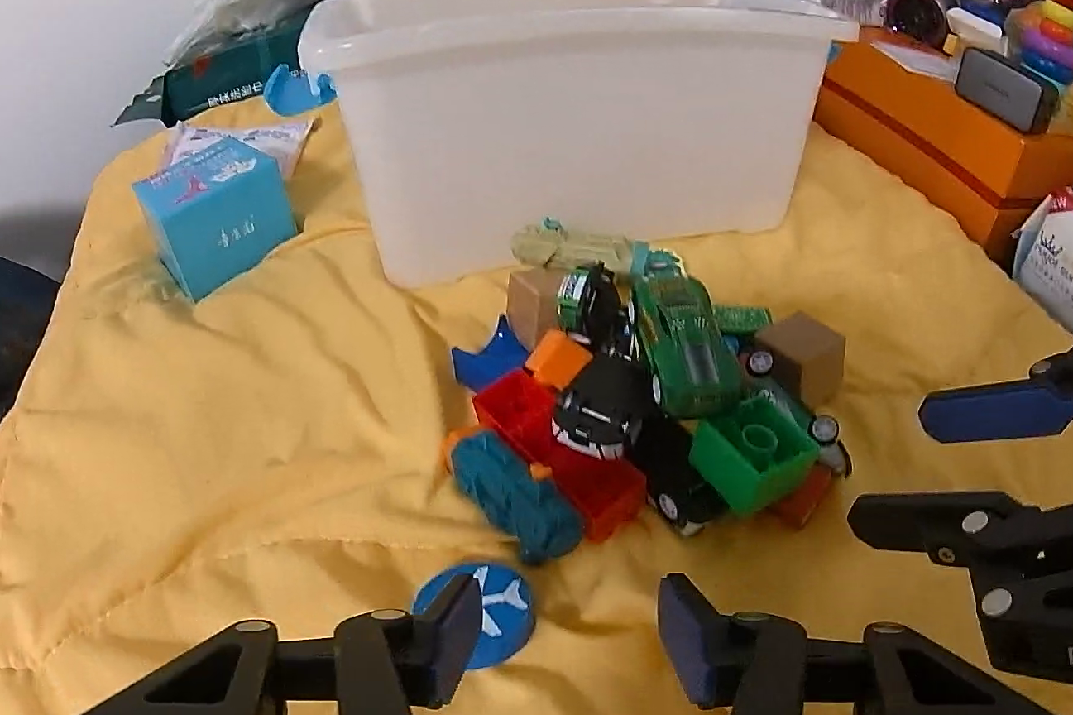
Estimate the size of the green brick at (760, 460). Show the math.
Physical span ≈ 3.5 cm
Edge pixels: (719, 415), (789, 492)
Span in pixels = √((789 − 719)² + (492 − 415)²) = 104 px
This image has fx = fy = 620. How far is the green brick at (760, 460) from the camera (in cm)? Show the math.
Distance from the camera = focal length × physical span ÷ span in pixels = 620 × 3.5 ÷ 104 = 20.9 cm
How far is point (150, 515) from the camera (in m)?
0.214
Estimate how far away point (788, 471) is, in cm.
19.2
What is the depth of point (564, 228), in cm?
29.8
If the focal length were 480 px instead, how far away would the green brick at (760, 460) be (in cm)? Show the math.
Distance from the camera = focal length × physical span ÷ span in pixels = 480 × 3.5 ÷ 104 = 16.2 cm
